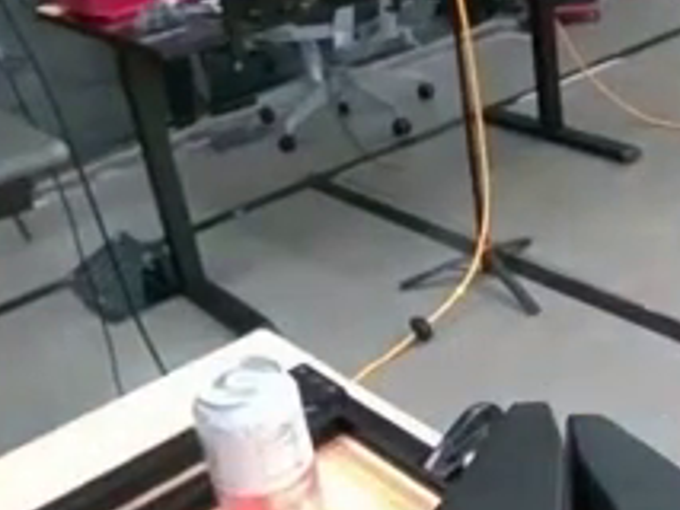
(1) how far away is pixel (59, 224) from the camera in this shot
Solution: Looks like 3.55 m.
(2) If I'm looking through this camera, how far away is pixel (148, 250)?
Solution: Pixel (148, 250) sits about 3.07 m away.
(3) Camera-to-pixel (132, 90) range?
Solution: Depth: 2.74 m.
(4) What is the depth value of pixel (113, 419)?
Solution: It's 0.86 m away.
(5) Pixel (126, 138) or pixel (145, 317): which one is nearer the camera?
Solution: It looks like pixel (145, 317) is nearer.
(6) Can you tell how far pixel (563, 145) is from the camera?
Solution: 3.52 m, roughly.
